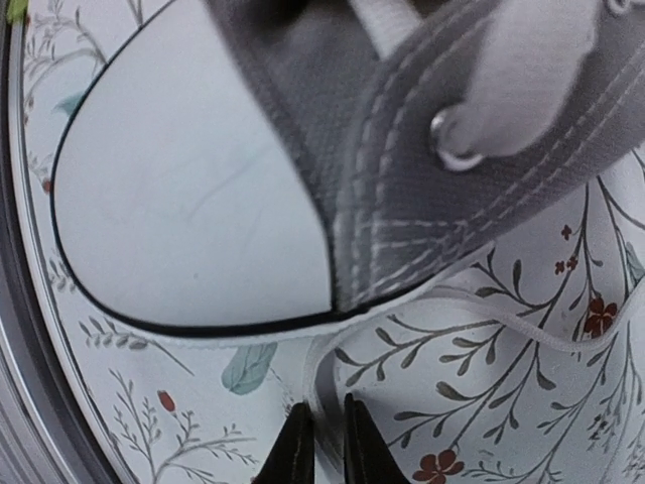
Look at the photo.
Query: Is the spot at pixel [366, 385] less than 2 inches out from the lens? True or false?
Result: false
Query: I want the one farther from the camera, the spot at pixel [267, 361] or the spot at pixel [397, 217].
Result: the spot at pixel [267, 361]
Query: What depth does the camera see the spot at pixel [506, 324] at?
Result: 3.5 inches
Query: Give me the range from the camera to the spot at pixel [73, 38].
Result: 3.6 inches
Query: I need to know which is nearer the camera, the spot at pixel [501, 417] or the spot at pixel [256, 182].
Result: the spot at pixel [256, 182]
